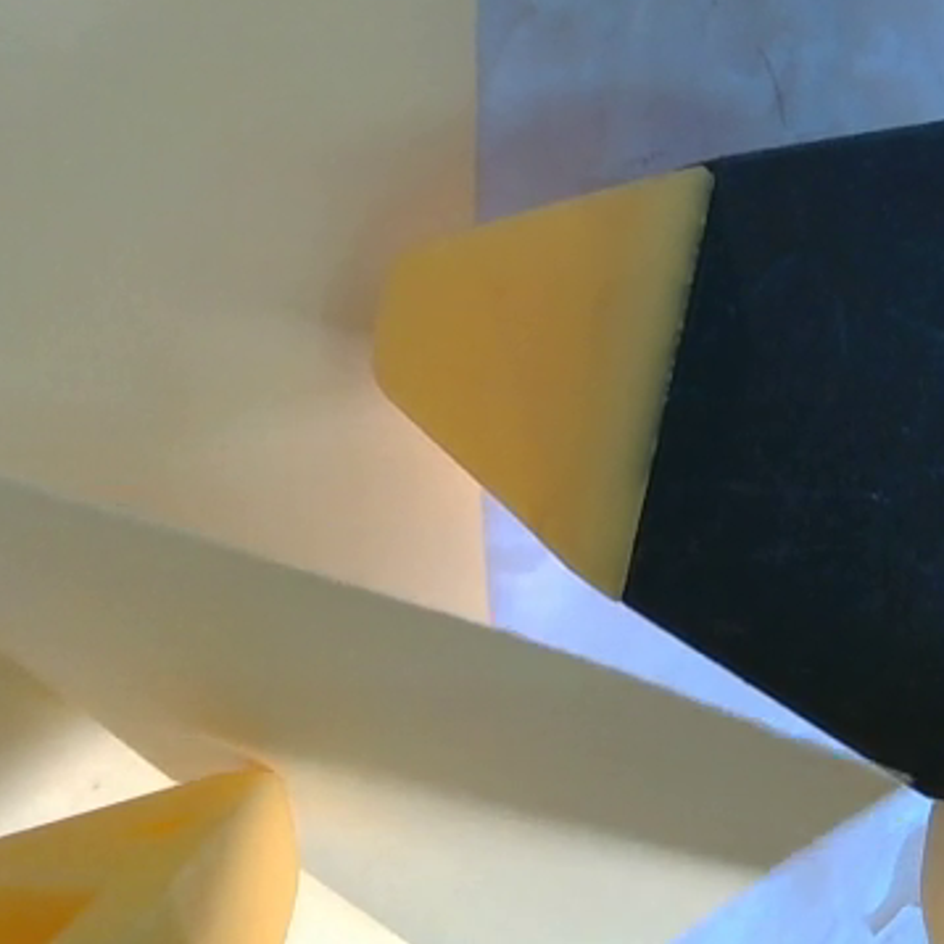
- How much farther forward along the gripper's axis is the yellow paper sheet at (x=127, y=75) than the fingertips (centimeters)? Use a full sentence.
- Only counting the approach direction, the yellow paper sheet at (x=127, y=75) is forward of the fingertip plane by 3.1 centimeters.
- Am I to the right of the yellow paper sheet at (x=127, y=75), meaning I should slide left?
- yes
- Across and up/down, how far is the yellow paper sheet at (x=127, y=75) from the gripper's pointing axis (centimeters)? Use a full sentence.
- The sideways and vertical offset from the gripper's axis to the yellow paper sheet at (x=127, y=75) is 4.5 centimeters left and 6.1 centimeters up.
